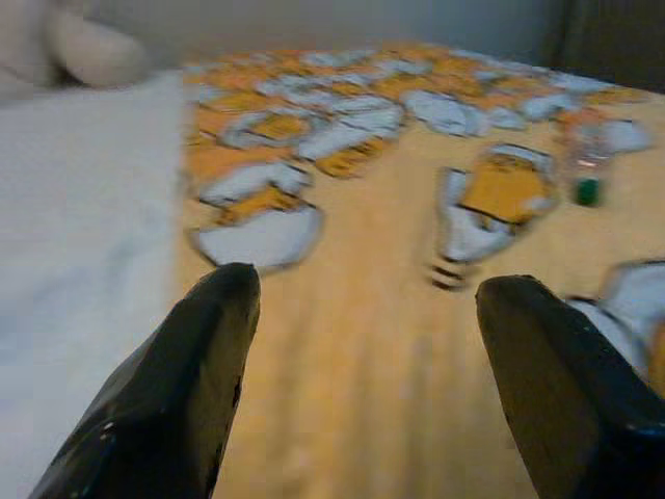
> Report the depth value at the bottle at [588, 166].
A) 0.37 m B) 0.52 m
B)
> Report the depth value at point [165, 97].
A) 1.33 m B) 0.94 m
B)
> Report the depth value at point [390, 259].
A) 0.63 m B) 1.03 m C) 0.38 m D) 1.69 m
C)
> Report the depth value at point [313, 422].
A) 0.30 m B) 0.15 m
A)
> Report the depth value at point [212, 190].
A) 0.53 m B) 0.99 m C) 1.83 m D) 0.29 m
A)
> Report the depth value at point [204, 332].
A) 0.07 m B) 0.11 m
A)
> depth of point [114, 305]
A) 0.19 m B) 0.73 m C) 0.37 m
C)
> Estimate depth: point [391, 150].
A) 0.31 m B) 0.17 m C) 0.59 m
C)
